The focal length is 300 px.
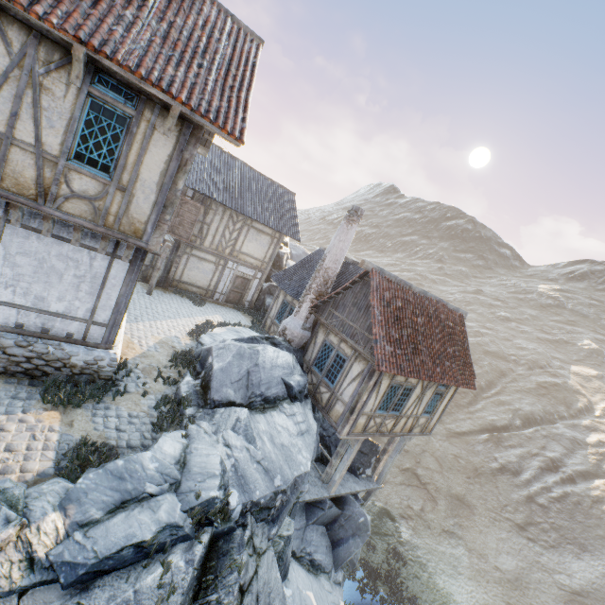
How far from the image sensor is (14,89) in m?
5.21

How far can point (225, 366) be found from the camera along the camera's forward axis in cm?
971

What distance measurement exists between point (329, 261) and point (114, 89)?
923 centimetres

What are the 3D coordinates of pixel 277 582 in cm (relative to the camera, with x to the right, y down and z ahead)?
(-57, 634, 685)

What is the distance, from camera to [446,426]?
105 ft

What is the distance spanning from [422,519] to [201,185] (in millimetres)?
27103

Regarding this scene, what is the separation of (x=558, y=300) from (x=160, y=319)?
87.7 meters

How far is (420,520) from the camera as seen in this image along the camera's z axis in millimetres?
22141

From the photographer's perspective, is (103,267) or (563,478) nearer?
(103,267)

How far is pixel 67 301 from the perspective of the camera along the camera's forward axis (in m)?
7.16

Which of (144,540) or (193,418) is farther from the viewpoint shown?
(193,418)

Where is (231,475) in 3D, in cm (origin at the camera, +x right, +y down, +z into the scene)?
(-162, 395, 689)

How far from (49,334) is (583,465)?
41.3 metres

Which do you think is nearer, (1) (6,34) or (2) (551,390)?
(1) (6,34)

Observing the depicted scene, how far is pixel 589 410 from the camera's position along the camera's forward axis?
37.3m

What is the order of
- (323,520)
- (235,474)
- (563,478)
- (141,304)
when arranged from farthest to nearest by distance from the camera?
(563,478)
(141,304)
(323,520)
(235,474)

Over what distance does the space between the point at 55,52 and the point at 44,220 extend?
9.74ft

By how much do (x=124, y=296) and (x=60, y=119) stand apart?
380 centimetres

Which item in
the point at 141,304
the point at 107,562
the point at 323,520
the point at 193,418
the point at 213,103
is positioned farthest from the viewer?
the point at 141,304

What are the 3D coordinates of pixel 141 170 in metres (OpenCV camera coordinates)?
(-3.40, -2.78, 6.38)

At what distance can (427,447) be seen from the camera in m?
28.9

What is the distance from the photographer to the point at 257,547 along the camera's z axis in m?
6.49

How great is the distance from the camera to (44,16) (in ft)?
15.8
